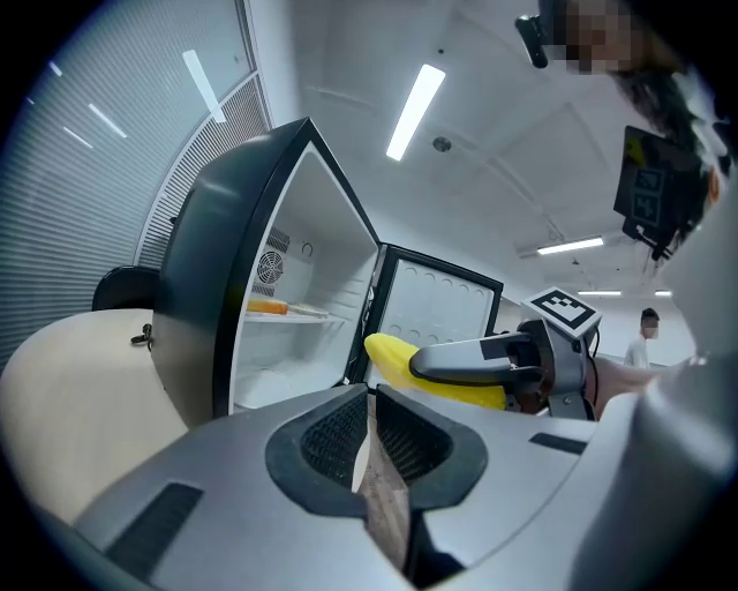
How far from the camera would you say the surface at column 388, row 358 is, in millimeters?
165 mm.

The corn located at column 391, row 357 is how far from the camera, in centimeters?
16.4 cm.

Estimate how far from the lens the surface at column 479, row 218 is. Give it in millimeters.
3103 mm.

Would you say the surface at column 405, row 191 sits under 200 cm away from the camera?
No.

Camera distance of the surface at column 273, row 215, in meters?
0.163 m.

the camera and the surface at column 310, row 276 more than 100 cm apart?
No.

